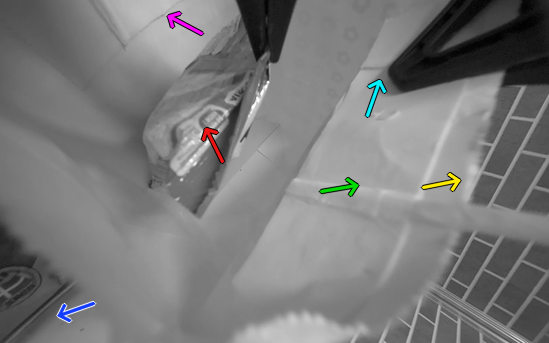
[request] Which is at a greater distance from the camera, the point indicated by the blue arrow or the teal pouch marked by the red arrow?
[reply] the point indicated by the blue arrow
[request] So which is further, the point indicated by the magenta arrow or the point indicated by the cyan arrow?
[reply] the point indicated by the magenta arrow
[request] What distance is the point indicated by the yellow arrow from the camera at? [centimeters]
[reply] 5.1 centimeters
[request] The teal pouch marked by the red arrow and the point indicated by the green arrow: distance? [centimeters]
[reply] 6.4 centimeters
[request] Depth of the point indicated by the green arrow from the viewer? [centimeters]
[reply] 5.9 centimeters
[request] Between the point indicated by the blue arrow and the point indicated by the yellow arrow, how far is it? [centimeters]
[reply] 35.0 centimeters
